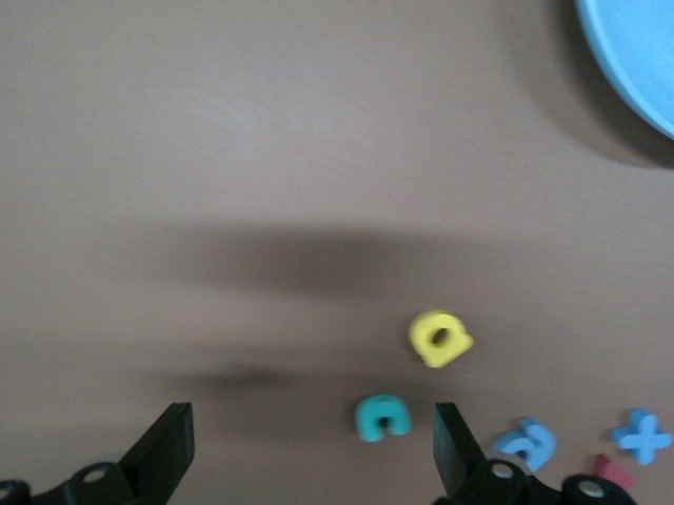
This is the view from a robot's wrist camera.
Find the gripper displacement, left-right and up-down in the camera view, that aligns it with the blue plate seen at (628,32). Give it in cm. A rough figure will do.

14cm right and 16cm up in the end effector's frame.

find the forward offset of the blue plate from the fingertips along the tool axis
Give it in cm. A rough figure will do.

About 4cm.

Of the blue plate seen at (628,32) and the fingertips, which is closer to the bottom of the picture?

The fingertips are closer to the bottom edge than the blue plate seen at (628,32).

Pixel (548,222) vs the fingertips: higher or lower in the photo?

In the photo, pixel (548,222) appears higher than the fingertips.

